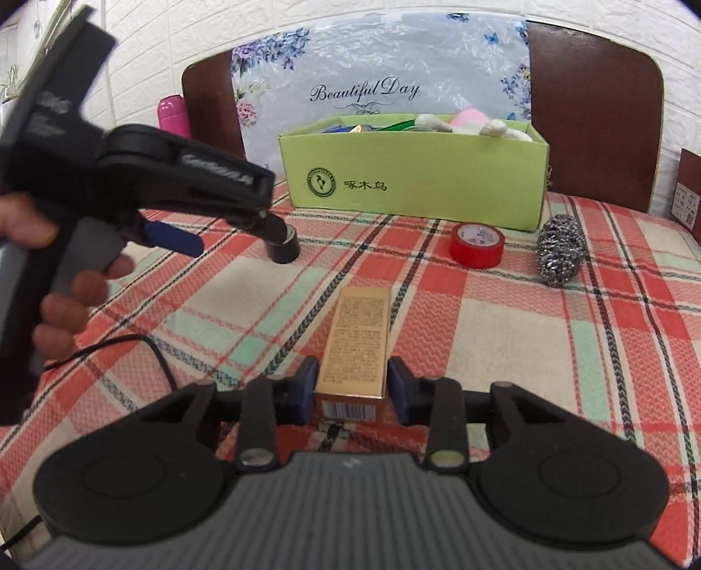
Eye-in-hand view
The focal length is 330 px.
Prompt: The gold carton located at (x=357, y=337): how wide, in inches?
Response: Roughly 1.0 in.

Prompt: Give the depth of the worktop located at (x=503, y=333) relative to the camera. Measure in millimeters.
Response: It's about 186 mm away.

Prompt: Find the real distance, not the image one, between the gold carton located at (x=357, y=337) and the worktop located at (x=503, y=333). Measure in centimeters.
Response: Approximately 10.4 cm.

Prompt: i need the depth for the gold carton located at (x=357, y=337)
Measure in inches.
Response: The camera is 5.5 in from the gold carton located at (x=357, y=337).

